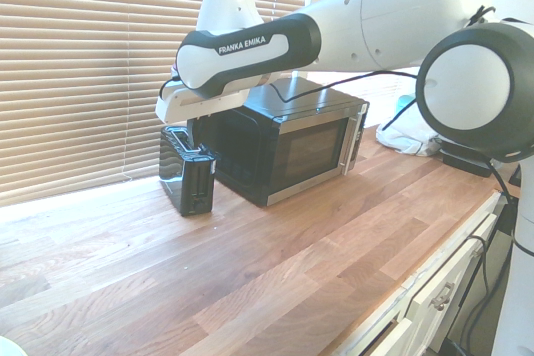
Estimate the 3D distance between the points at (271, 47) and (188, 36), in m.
0.156
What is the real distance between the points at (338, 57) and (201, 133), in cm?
44.4
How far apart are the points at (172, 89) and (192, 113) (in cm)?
7.7
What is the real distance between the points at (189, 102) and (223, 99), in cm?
8.1
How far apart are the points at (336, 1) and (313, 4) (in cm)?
2.9
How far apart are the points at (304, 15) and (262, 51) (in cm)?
6.8
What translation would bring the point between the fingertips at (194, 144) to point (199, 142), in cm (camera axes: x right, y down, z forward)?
1.3, -0.4, -1.1
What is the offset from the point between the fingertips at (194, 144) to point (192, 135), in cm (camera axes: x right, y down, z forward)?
0.2, -1.7, -3.1
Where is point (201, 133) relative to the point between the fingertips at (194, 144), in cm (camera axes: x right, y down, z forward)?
2.0, -2.2, -2.8
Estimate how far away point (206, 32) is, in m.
0.576
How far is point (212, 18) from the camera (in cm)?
64.3
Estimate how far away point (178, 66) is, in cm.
58.9
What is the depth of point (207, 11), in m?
0.643
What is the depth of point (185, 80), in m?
0.588
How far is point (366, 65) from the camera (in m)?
0.470
